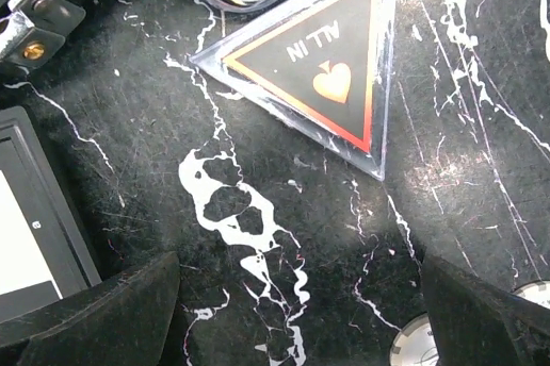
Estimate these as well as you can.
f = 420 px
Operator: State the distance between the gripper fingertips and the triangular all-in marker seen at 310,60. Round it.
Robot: 3in
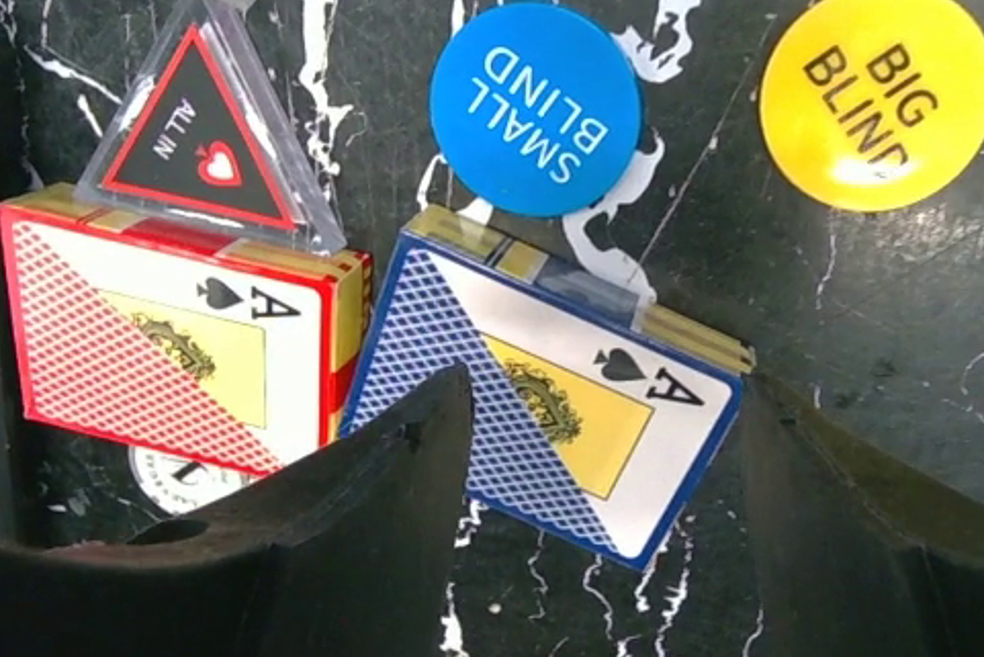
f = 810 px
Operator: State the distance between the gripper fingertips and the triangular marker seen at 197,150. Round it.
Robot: 5in
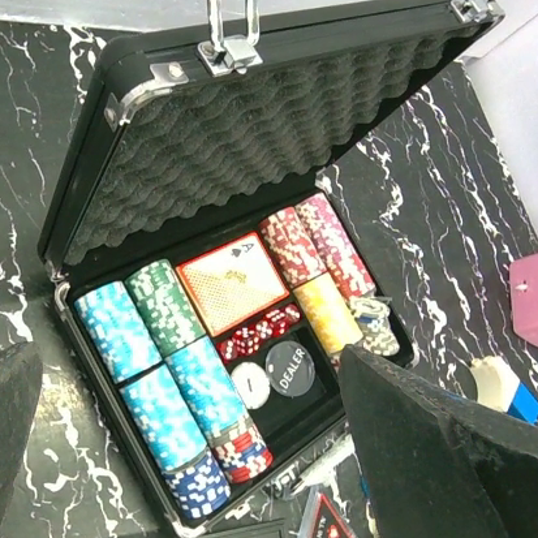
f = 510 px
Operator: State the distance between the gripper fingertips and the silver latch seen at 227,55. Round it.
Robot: 5in
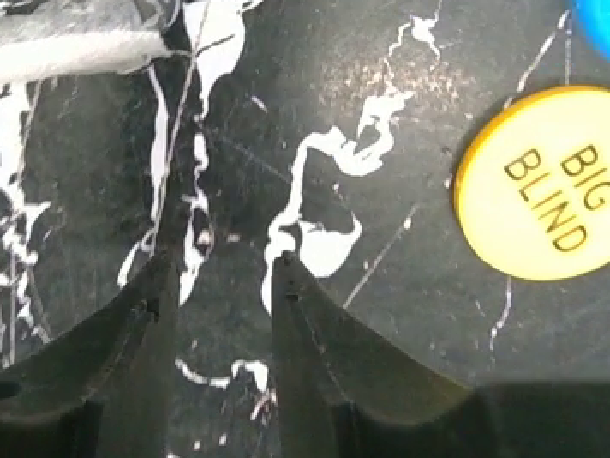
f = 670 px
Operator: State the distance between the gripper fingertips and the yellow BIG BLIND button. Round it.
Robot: 3in
